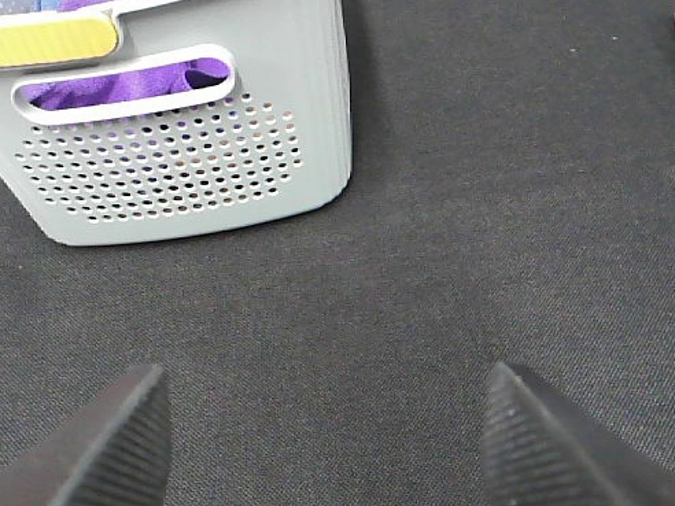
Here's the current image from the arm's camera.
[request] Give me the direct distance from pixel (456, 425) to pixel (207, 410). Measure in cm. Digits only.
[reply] 14.1
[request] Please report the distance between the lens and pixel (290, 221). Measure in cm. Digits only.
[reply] 47.7
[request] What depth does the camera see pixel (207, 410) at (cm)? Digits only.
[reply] 39.4
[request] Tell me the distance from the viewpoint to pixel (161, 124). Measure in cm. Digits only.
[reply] 38.6
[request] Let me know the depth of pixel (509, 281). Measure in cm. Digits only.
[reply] 42.5
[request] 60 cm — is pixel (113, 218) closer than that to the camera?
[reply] yes
